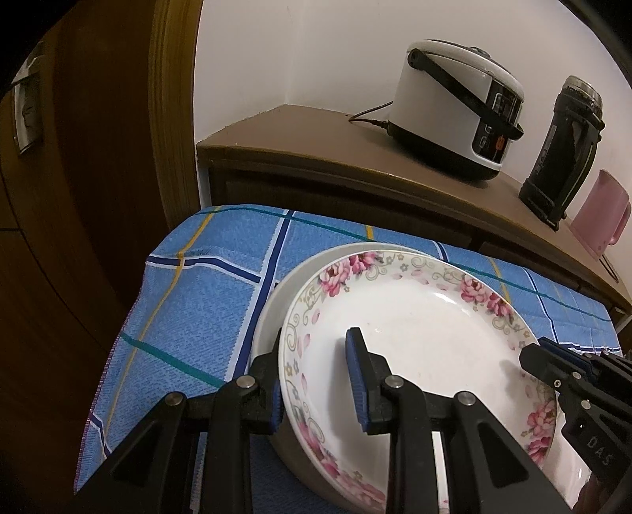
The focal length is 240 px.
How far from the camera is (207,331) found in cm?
13.3

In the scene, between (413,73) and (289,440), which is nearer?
(289,440)

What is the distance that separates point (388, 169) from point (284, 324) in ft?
0.725

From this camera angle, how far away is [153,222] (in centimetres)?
21.8

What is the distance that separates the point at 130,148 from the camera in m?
0.155

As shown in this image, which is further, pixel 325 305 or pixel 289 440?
pixel 325 305

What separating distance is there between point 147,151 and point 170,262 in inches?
4.25

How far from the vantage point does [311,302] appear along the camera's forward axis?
0.126m

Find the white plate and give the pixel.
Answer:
(276, 300)

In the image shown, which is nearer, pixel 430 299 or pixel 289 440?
pixel 289 440

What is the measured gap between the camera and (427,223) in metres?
0.272

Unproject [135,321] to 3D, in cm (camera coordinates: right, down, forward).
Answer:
(-14.8, 4.0, 15.3)

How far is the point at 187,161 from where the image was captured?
0.694 ft

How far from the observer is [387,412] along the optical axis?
0.066m

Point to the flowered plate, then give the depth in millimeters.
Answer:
[410,339], 144 millimeters

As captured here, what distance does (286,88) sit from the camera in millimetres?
475

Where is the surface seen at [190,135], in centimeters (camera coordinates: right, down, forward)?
(-13.3, -14.3, 19.9)

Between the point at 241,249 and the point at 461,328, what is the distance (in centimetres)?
17.7

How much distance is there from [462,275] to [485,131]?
0.757ft

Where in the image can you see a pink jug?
(596, 213)
